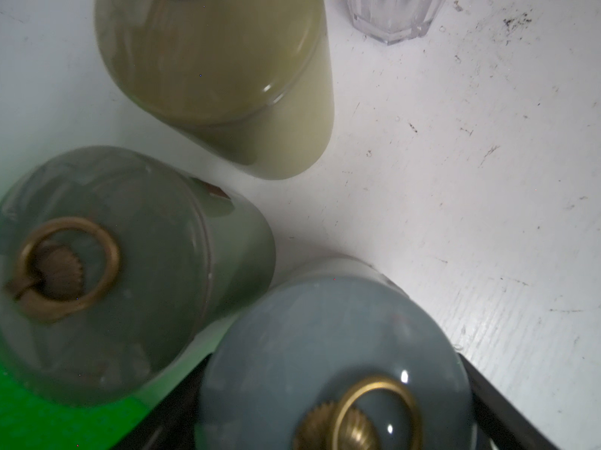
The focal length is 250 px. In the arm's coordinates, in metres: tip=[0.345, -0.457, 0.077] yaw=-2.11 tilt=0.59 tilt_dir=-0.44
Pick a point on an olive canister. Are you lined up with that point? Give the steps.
Olive canister: at (222, 66)
Going straight down, the gripper lands at: (334, 362)
Offset right in the picture ≈ -0.032 m
Offset up in the picture ≈ 0.092 m
Picture right, in the arm's axes = (cos(yaw), sin(yaw)) = (cos(-2.11), sin(-2.11)) = (-0.513, -0.858)
Picture up, in the arm's axes = (-sin(yaw), cos(yaw)) = (0.858, -0.513)
Move = offset right * picture right + offset up * picture up = -0.032 * (-0.513, -0.858) + 0.092 * (0.858, -0.513) = (0.095, -0.020) m
Goal = tip + move = (0.345, -0.457) + (0.095, -0.020) = (0.440, -0.477) m
Distance to move = sqrt(0.095^2 + (-0.020)^2) = 0.097 m
Lined up (within 0.02 m)? 0.097 >= 0.02, so no
